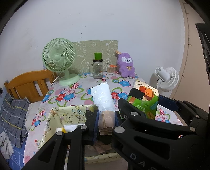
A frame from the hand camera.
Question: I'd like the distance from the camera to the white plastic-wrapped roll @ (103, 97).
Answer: In this image, the depth of the white plastic-wrapped roll @ (103, 97) is roughly 13.1 cm.

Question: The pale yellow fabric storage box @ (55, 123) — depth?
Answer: The camera is separated from the pale yellow fabric storage box @ (55, 123) by 20.0 cm.

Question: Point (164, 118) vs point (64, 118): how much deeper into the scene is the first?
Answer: The depth of point (164, 118) exceeds that of point (64, 118) by 4.5 cm.

